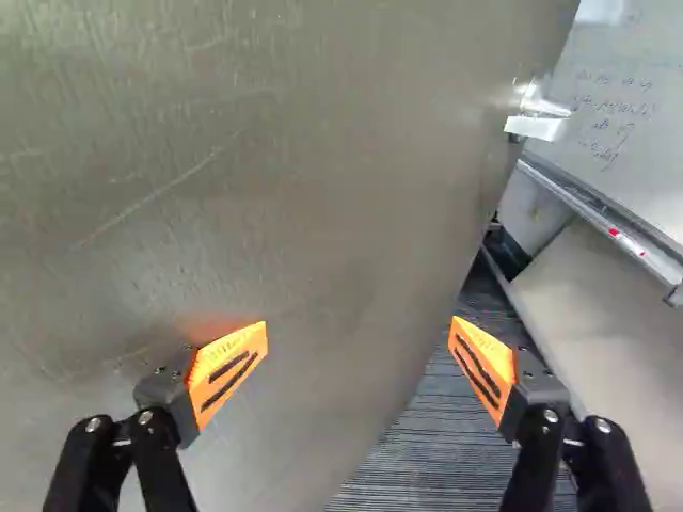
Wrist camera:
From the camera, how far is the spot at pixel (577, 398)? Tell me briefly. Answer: Estimated at 38.5 inches.
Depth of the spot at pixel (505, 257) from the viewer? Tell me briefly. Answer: The depth is 69.1 inches.
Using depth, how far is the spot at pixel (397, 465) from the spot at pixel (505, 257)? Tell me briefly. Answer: Looks like 58.5 inches.
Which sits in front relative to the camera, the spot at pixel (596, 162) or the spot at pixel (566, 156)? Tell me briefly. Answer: Should be the spot at pixel (596, 162).
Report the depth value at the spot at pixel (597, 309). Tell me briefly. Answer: Its depth is about 37.2 inches.
